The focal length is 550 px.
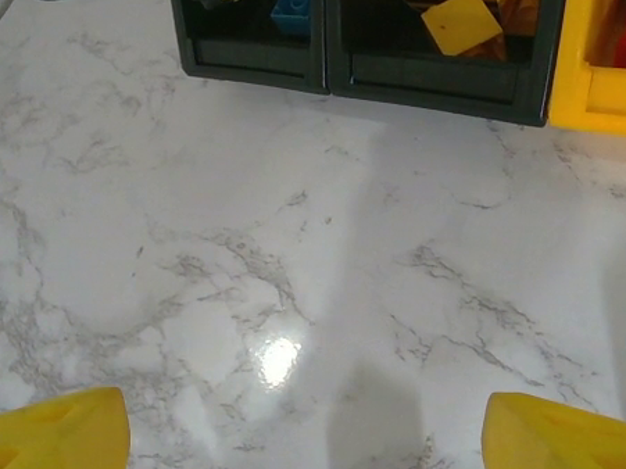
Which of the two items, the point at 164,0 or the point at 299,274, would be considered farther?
the point at 164,0

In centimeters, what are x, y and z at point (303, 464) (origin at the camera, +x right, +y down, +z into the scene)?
(-0.5, 11.0, 26.7)

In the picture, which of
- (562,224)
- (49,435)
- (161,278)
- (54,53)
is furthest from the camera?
(54,53)

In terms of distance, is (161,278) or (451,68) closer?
(451,68)

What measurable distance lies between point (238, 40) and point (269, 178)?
9.0 centimetres

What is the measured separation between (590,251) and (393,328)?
0.322 ft

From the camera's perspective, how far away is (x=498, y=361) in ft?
0.821

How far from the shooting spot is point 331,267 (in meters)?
0.303

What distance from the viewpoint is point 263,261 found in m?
0.322

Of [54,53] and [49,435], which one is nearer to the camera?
[49,435]

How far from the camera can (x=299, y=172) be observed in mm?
337

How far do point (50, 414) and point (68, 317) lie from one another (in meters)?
0.313

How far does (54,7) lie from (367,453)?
530 mm

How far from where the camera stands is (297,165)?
13.35 inches

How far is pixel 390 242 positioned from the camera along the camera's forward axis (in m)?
0.294

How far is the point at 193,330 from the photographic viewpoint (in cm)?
32.2

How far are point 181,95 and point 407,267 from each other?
0.756 ft

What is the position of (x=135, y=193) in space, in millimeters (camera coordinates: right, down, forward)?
(-127, -29, 388)

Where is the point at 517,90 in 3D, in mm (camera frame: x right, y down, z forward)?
(96, -68, 255)

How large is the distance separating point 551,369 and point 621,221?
7.6 centimetres

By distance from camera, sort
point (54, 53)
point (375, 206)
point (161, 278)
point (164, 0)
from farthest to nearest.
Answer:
point (54, 53) → point (164, 0) → point (161, 278) → point (375, 206)

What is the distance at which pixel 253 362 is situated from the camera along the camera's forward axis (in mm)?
299

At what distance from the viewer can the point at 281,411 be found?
28.2 cm
